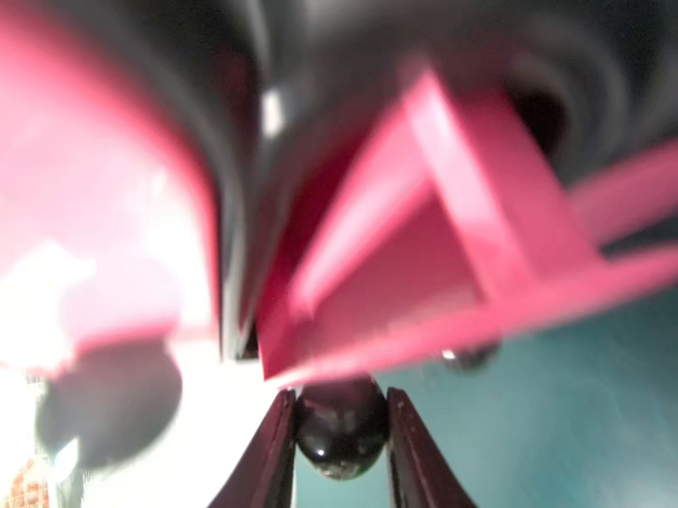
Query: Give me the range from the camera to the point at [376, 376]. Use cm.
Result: 23.9 cm
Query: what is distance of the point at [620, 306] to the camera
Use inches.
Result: 4.0 in
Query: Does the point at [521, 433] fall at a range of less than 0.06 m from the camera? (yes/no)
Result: no
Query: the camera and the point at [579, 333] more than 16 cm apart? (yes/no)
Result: no
